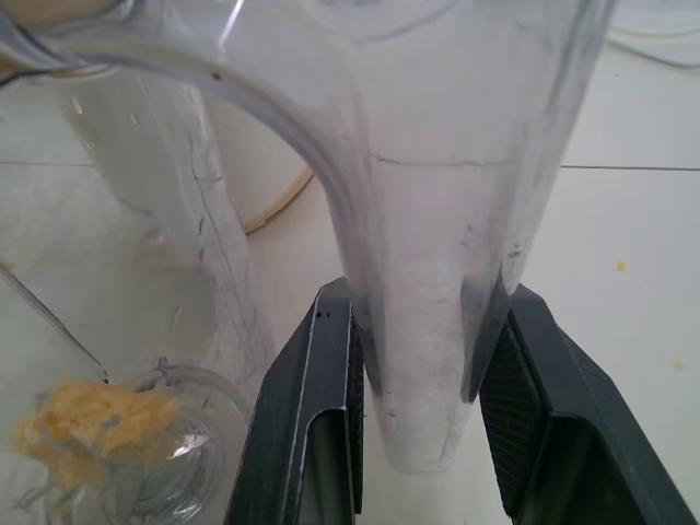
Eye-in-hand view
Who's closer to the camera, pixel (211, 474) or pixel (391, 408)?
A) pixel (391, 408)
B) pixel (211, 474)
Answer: A)
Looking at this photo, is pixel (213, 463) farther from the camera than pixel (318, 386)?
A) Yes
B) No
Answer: A)
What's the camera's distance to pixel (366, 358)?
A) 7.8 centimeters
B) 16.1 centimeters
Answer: A)
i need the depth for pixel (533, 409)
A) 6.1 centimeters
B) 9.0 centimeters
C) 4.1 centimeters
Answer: A)
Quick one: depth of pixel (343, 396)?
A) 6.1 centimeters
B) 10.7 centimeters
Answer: A)
